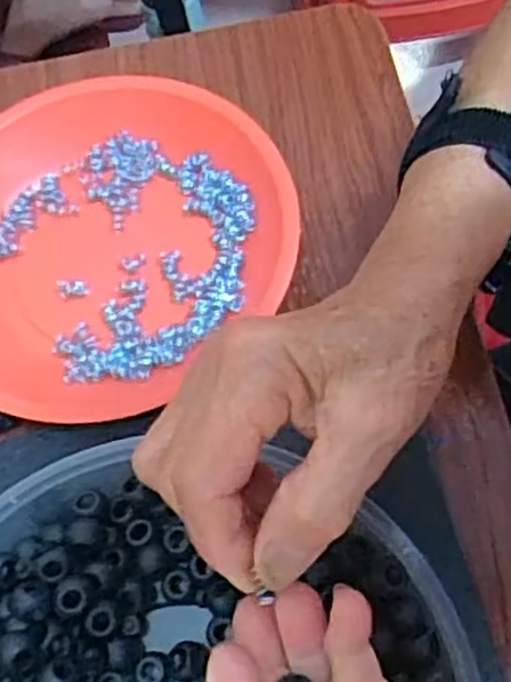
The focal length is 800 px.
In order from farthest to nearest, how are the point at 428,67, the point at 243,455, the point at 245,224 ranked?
the point at 428,67
the point at 245,224
the point at 243,455

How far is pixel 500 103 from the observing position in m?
0.320

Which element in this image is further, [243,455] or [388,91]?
[388,91]

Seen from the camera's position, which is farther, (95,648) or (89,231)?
(89,231)

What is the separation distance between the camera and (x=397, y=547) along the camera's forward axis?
321 millimetres

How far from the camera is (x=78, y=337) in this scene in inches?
16.28

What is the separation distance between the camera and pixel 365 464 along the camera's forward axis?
0.239m

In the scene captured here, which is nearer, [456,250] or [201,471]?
[201,471]

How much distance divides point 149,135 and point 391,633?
0.291m

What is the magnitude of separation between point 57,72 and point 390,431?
0.366 m

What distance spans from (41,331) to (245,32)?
21.9 centimetres

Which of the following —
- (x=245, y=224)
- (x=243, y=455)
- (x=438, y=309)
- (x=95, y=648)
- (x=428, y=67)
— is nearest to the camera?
(x=243, y=455)

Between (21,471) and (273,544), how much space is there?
17.7 cm

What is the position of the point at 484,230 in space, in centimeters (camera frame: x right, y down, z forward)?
(8.5, -4.1, 29.1)

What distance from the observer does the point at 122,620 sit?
337 millimetres

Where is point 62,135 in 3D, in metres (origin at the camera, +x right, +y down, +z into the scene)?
(-0.106, -0.113, 0.456)

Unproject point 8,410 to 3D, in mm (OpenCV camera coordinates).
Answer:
(-114, 33, 384)

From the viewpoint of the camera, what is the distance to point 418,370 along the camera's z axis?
0.831 feet

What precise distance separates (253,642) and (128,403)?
0.463 feet

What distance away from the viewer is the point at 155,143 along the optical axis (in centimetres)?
45.2

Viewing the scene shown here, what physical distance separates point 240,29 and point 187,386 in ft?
0.958

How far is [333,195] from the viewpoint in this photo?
43.8 cm

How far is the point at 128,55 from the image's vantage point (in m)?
0.505
